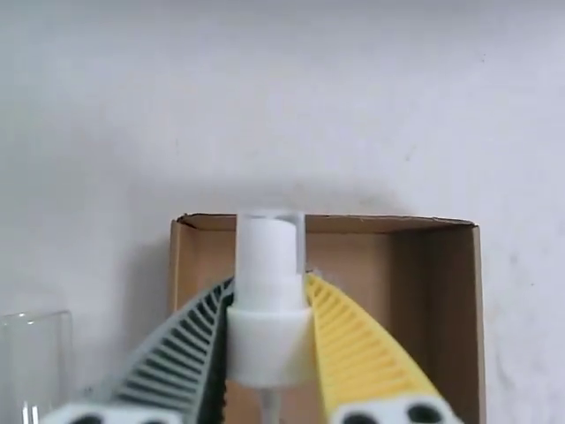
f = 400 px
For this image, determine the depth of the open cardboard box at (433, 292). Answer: 24.4 cm
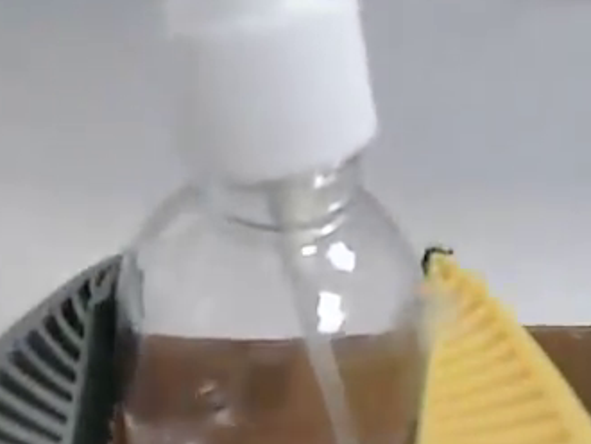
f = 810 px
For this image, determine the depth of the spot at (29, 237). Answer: 22.8 cm
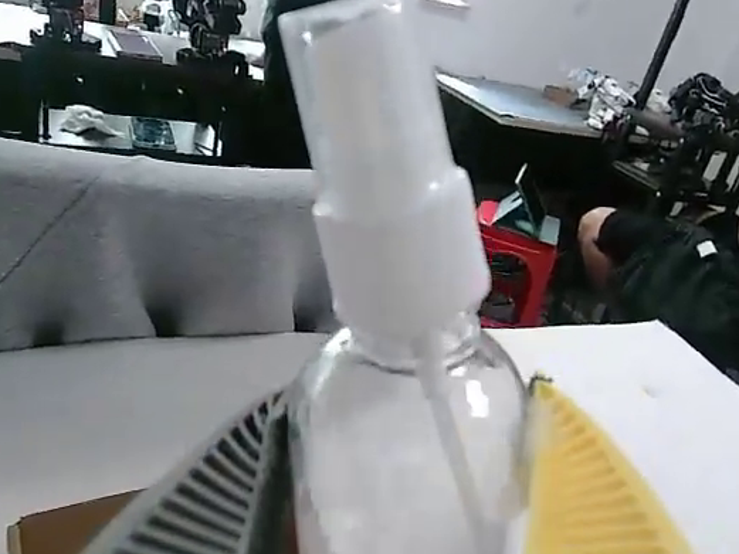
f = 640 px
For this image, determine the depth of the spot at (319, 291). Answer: 61.9 cm
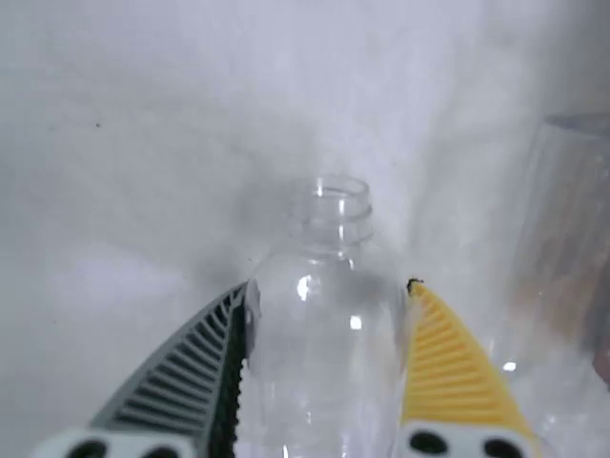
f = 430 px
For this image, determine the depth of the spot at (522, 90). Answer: 11.0 cm
